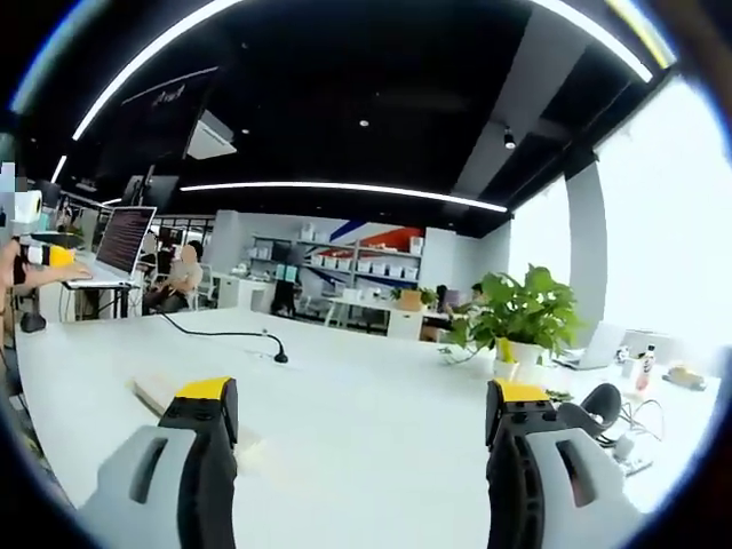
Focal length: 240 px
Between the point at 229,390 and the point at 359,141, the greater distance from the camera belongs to the point at 359,141.
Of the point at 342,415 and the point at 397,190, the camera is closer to the point at 342,415.
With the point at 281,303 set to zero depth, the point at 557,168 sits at -2.04 m.
